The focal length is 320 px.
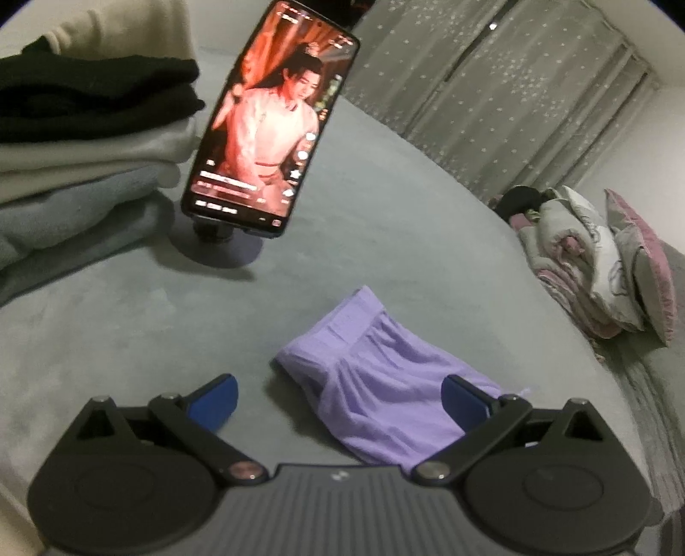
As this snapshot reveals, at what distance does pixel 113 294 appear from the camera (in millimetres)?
146

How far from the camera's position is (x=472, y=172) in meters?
2.13

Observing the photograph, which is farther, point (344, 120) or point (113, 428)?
point (344, 120)

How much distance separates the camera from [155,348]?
0.14 meters

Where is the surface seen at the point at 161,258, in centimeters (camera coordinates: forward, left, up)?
(18.5, 11.6, 2.8)

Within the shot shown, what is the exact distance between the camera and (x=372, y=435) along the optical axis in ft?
0.56

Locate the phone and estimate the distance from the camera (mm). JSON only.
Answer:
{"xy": [274, 124], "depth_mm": 177}

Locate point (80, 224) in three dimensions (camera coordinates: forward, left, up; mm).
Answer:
(126, 139, 41)

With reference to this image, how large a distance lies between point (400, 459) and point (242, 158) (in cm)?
20.6

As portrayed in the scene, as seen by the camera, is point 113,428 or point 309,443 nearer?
point 113,428

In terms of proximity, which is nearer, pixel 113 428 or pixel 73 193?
pixel 113 428

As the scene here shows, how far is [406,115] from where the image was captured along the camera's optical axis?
80.38 inches

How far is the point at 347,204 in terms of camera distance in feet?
1.32

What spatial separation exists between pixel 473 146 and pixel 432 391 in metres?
2.36

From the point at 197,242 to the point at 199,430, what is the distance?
17.6 centimetres

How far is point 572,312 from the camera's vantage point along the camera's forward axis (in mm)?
944

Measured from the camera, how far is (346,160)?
1.767 feet

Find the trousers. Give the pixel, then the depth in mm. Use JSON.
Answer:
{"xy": [377, 385], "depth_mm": 198}

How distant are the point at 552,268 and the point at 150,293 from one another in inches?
46.83
